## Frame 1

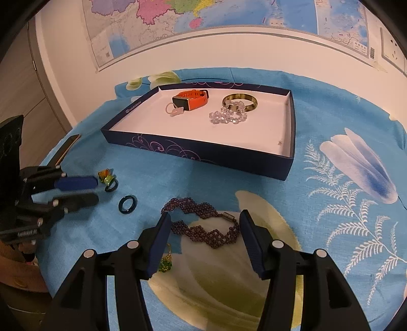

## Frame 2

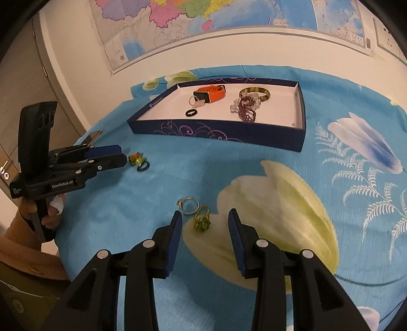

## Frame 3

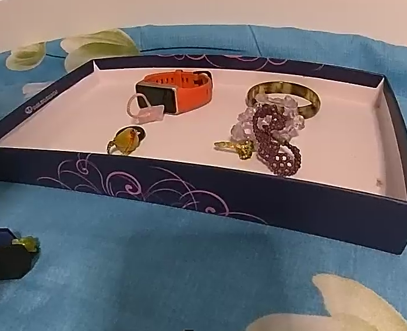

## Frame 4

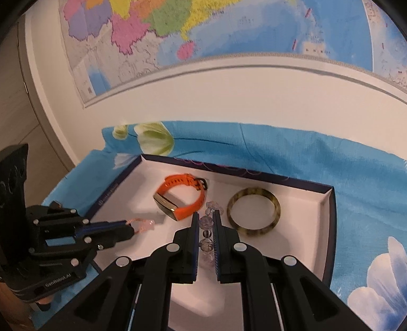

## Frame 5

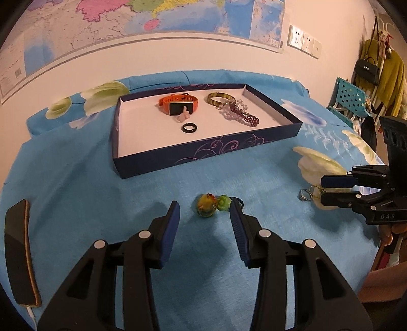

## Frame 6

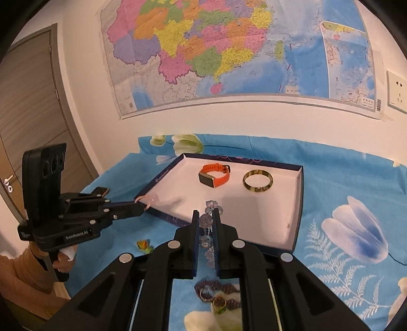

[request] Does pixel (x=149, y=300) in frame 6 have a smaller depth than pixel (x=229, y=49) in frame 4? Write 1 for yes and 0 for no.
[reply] 1
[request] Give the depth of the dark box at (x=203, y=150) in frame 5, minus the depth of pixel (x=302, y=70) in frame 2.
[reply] -7.1cm.
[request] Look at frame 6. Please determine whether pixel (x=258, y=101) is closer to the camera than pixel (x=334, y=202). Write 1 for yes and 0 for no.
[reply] 0
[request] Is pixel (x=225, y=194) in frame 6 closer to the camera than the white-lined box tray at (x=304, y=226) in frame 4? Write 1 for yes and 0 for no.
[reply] 0
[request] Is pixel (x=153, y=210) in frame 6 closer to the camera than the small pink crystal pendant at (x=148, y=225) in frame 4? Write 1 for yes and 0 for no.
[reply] 0
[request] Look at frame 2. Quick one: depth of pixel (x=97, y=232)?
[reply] ~15.0cm.
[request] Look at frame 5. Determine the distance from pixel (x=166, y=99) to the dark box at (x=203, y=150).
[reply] ~16.1cm.
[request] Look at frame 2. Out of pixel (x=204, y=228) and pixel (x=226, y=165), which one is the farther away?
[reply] Pixel (x=226, y=165).
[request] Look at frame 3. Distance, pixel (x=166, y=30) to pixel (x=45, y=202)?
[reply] ~28.9cm.
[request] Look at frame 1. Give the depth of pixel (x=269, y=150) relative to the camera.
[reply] ~17.2cm.
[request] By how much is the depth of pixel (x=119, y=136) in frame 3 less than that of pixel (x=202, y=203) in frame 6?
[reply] 4.1cm.
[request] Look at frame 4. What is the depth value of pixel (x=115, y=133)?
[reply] ~42.6cm.
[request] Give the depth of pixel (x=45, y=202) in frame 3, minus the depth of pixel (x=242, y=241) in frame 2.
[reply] 13.3cm.
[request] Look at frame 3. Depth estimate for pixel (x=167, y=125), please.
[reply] ~28.2cm.
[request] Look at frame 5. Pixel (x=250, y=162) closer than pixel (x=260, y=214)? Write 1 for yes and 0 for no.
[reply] 0
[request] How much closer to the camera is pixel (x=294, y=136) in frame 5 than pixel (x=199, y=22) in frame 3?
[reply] 16.0cm.
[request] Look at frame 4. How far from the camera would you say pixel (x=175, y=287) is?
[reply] ~12.6cm.
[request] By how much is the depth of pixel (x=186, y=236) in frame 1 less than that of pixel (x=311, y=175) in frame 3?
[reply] 9.0cm.
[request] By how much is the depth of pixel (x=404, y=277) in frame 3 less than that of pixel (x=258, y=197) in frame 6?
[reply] 12.6cm.
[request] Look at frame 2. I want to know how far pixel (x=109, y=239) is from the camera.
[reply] ~14.1cm.
